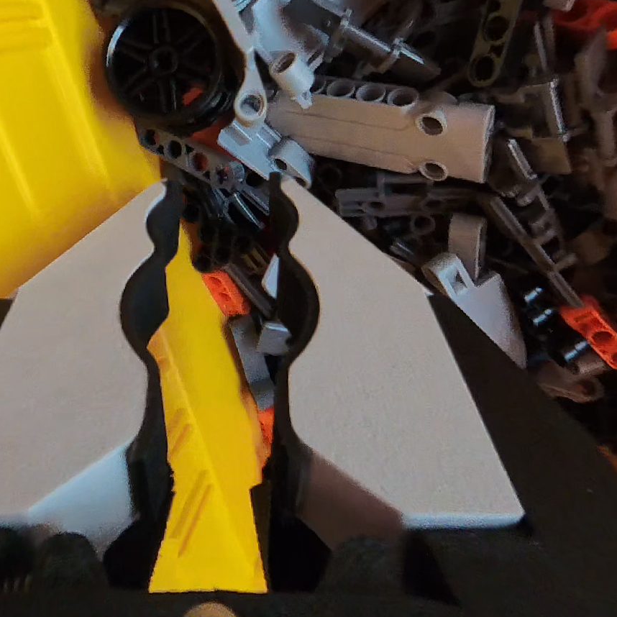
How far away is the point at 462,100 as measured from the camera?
5.27 inches

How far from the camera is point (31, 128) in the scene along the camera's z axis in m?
0.117

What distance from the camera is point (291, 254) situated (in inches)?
4.13

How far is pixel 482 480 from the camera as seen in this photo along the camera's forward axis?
0.074 meters

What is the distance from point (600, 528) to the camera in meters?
0.071

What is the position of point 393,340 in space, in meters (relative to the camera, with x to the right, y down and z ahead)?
(0.011, 0.003, 0.090)

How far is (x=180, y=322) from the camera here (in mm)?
172

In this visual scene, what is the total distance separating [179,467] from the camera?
6.71 inches

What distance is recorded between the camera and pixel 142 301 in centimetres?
9.7

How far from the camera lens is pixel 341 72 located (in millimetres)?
147
